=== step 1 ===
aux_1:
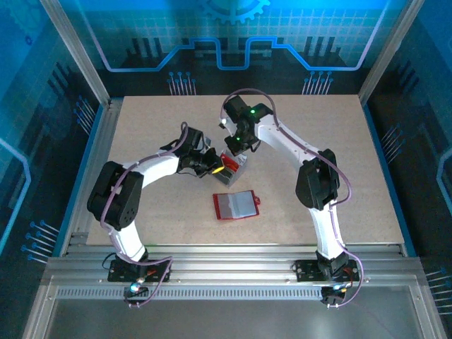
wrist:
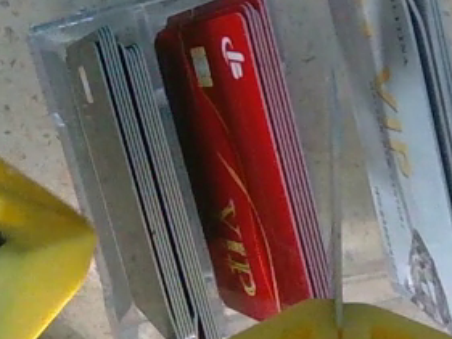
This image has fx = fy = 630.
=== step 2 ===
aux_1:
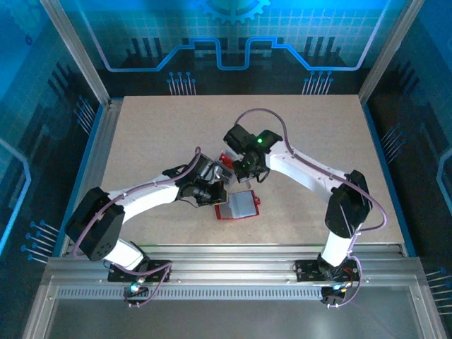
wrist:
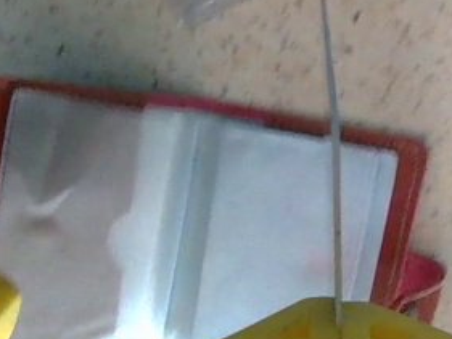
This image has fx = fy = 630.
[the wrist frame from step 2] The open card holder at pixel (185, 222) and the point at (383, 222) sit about 0.070 m from each other.
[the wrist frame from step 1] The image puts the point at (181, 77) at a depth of 0.180 m.
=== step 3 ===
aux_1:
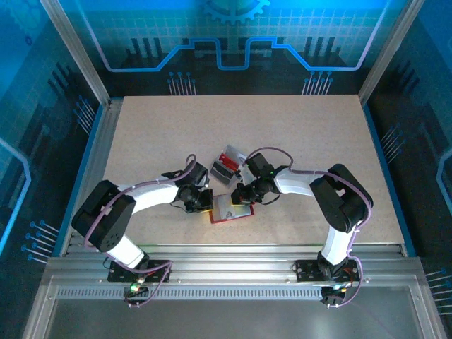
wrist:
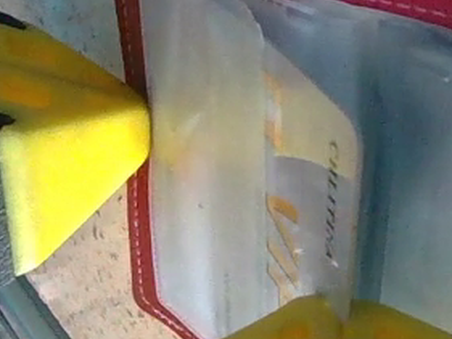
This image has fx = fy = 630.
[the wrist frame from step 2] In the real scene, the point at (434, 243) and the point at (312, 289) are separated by 0.048 m, point to point.
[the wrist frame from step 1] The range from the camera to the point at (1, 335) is 0.120 m.
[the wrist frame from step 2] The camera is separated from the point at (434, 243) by 0.227 m.
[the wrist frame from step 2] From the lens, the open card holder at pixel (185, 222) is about 0.230 m away.
